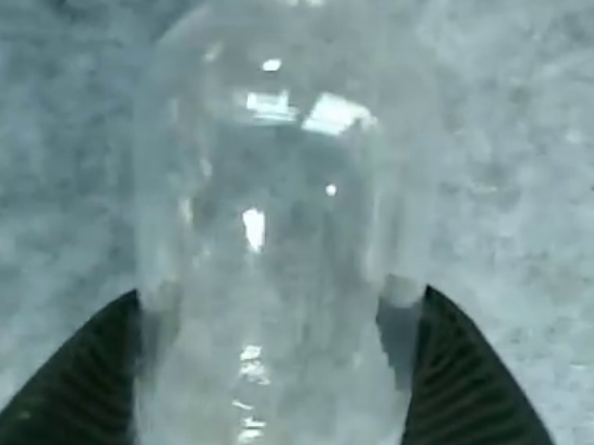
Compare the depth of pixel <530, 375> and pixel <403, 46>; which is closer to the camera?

Pixel <403, 46>

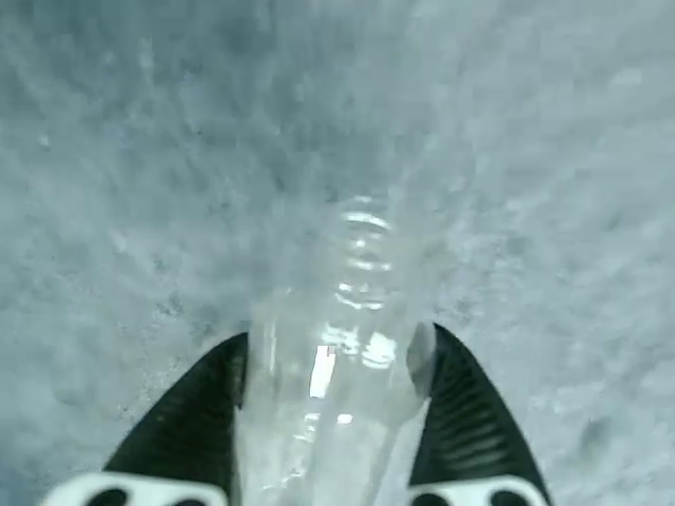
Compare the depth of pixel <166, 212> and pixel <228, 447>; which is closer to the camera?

Pixel <228, 447>

